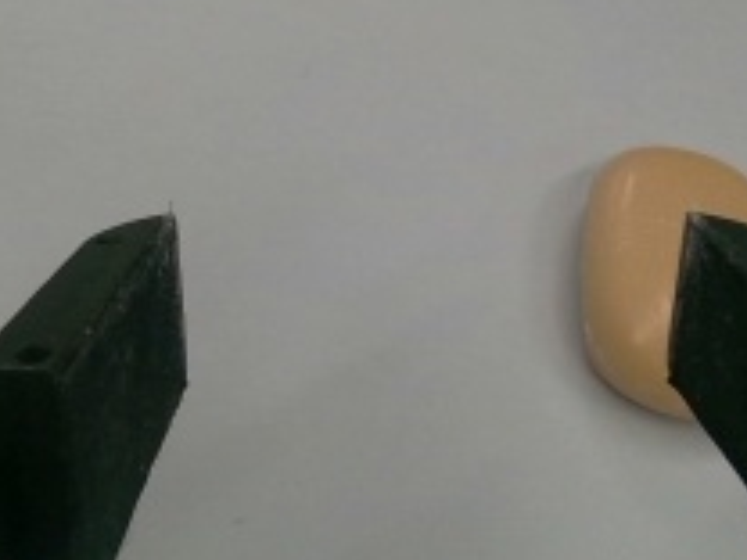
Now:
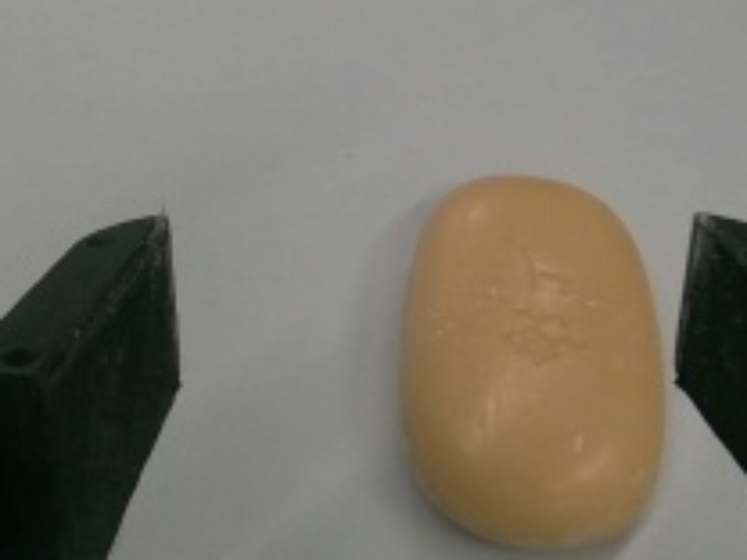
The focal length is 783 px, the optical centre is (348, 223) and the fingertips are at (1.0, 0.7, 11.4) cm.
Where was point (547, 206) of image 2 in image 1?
[693, 175]
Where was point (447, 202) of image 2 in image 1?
[609, 167]
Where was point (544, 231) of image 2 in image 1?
[690, 196]
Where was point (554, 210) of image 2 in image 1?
[700, 179]
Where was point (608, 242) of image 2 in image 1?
out of view
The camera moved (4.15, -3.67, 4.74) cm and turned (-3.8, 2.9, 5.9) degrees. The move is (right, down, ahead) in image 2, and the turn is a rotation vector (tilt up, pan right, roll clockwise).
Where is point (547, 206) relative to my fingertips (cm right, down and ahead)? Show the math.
In image 1: (693, 175)
Lens distortion: small
Without the rotation = (693, 175) rotated by (3.8, -2.9, -5.9) degrees = (640, 91)
Shift in y = 91 - 206 = -115 px
Pixels from centre = 91 - 223 = -132 px
Depth = (focal length · move down - pixels from centre · move ahead) / shift = (783 · (-3.67) - (-132) · 4.74) / (-115) = (-2873.61 - (-625.68)) / (-115) = -2247.93 / (-115) = 19.5 cm
Right of the camera = (x - centre x) · depth / focal length = (547 - 348) · 19.5 / 783 = 5.0 cm
Down from the camera = (y - centre y) · depth / focal length = (206 - 223) · 19.5 / 783 = -0.4 cm
From the fingertips = (right, down, depth) - fingertips = (5.0, -0.4, 19.5) - (1.0, 0.7, 11.4) = (4.0, -1.1, 8.1) cm
Would closing now pinch that exact spot? no
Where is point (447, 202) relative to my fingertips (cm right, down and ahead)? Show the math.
In image 1: (609, 167)
Lens distortion: small
Without the rotation = (609, 167) rotated by (3.8, -2.9, -5.9) degrees = (558, 91)
Shift in x = 558 - 447 = 111 px
Pixels from centre = 558 - 348 = 210 px
Depth = (focal length · move right - pixels from centre · move ahead) / shift = (783 · 4.15 - 210 · 4.74) / 111 = (3249.45 - 995.4) / 111 = 2254.05 / 111 = 20.3 cm
Right of the camera = (x - centre x) · depth / focal length = (447 - 348) · 20.3 / 783 = 2.6 cm
Down from the camera = (y - centre y) · depth / focal length = (202 - 223) · 20.3 / 783 = -0.5 cm
From the fingertips = (right, down, depth) - fingertips = (2.6, -0.5, 20.3) - (1.0, 0.7, 11.4) = (1.6, -1.2, 8.9) cm
Would closing now pinch that exact spot? no
